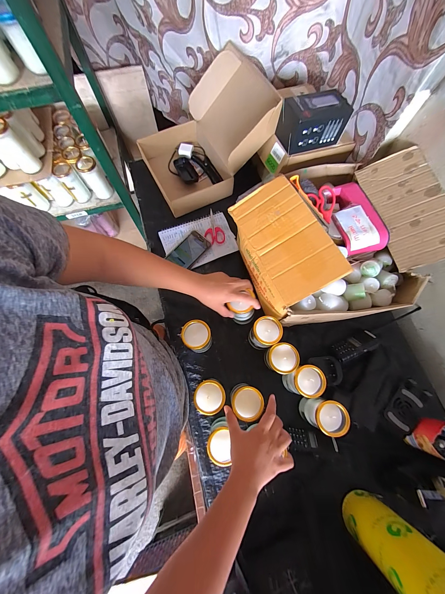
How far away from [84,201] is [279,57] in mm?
831

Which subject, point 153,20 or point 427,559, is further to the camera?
point 153,20

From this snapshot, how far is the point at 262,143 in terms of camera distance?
62.0 centimetres

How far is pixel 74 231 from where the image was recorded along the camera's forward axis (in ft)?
1.116

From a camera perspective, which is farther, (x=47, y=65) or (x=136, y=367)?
(x=47, y=65)

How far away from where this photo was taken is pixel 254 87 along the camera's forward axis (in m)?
0.638

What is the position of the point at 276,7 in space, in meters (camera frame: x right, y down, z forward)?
(0.133, -0.709, 0.557)

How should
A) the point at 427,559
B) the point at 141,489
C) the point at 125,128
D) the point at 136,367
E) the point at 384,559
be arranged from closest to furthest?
the point at 141,489
the point at 136,367
the point at 427,559
the point at 384,559
the point at 125,128

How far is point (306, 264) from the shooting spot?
0.471 m

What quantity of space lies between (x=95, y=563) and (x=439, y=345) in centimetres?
78.0

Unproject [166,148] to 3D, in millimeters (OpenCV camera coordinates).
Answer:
(-195, -515, 789)

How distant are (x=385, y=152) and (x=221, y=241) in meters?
0.482

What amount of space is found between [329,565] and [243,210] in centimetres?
70.4

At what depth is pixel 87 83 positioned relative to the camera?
0.872 meters

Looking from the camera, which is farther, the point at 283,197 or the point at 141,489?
the point at 283,197

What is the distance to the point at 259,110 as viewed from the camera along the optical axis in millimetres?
613

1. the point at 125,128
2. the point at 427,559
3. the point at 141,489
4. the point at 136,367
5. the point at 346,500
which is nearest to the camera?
the point at 141,489

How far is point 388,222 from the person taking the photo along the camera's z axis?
1.713ft

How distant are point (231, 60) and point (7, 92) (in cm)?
58.2

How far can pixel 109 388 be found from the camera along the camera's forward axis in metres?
0.217

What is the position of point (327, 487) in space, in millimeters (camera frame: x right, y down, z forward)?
(229, 414, 495)

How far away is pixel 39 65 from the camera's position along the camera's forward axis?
51.9 centimetres

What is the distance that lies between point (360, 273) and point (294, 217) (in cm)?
20.5
